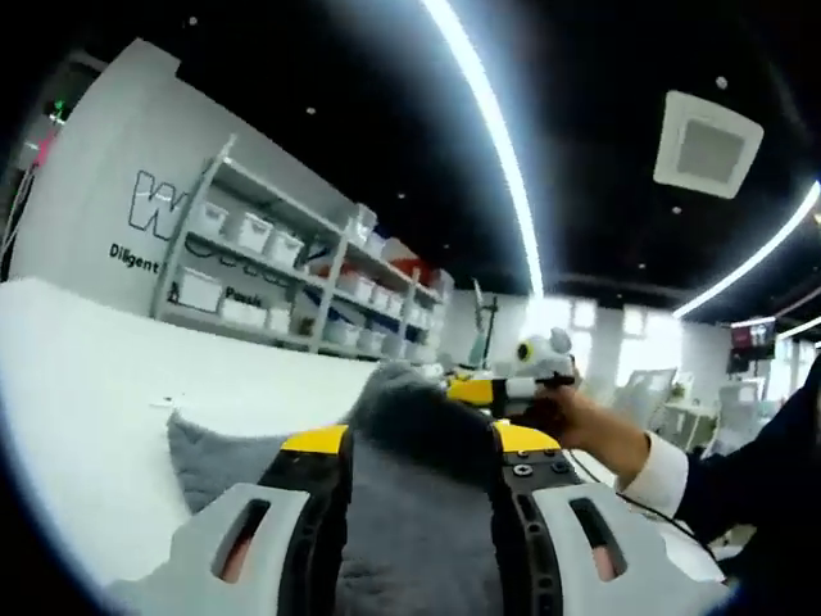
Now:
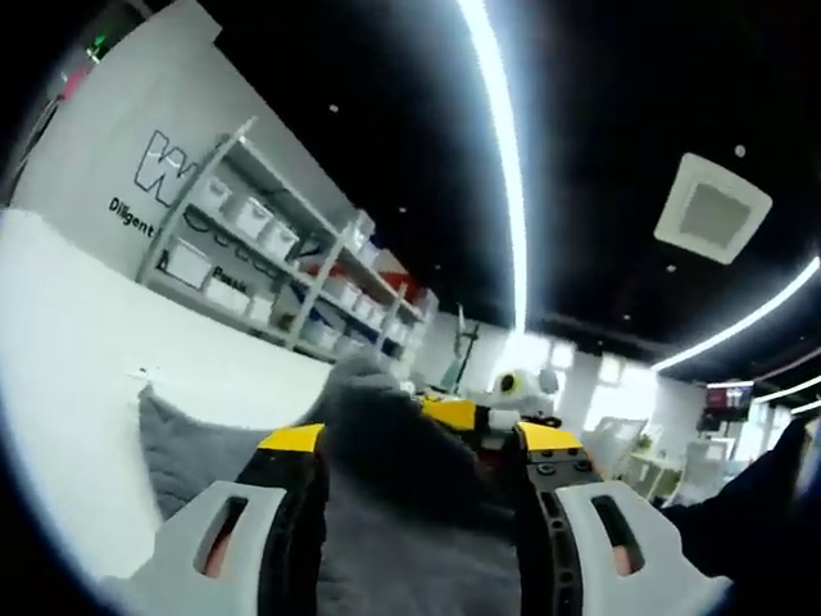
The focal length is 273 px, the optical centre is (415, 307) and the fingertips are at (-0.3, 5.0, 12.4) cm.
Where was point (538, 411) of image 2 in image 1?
[552, 372]
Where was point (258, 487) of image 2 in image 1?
[281, 490]
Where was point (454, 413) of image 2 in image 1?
[475, 391]
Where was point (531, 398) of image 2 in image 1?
[546, 361]
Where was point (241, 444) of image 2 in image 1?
[268, 452]
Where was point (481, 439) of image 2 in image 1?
[503, 407]
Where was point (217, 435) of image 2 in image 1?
[244, 448]
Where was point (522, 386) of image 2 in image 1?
[536, 352]
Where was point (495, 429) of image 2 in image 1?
[513, 397]
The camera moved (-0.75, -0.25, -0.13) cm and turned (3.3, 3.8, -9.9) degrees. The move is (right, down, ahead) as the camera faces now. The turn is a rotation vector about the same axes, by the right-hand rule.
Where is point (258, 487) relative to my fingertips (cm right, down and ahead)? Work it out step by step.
Same point in image 1: (281, 490)
Lens distortion: noticeable, but triangulation still works here
Without the rotation = (281, 490) rotated by (-3.3, -3.8, 9.9) degrees = (218, 492)
Shift in x = 218 − 258 = -40 px
Pixels from centre = 218 − 415 = -197 px
Depth = (focal length × move right − pixels from centre × move ahead) ÷ shift = (273 × (-0.75) − (-197) × (-0.13)) ÷ (-40) = (-204.75 − 25.61) ÷ (-40) = -230.36 ÷ (-40) = 5.8 cm
Right of the camera ≈ -4.7 cm
Down from the camera ≈ 5.4 cm
Offset = (right, down, depth) − fingertips = (-4.7, 5.4, 5.8) − (-0.3, 5.0, 12.4) = (-4.4, 0.4, -6.6) cm
Is that point where the fingertips would close? no
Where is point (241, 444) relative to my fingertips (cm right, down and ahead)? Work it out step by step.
Same point in image 1: (268, 452)
Lens distortion: too large to triangulate
Depth by eye ≈ 20.2 cm
Right of the camera ≈ -17.0 cm
Down from the camera ≈ 13.4 cm
Offset = (right, down, depth) − fingertips = (-17.0, 13.4, 20.2) − (-0.3, 5.0, 12.4) = (-16.7, 8.4, 7.8) cm
Is that point where the fingertips would close? no
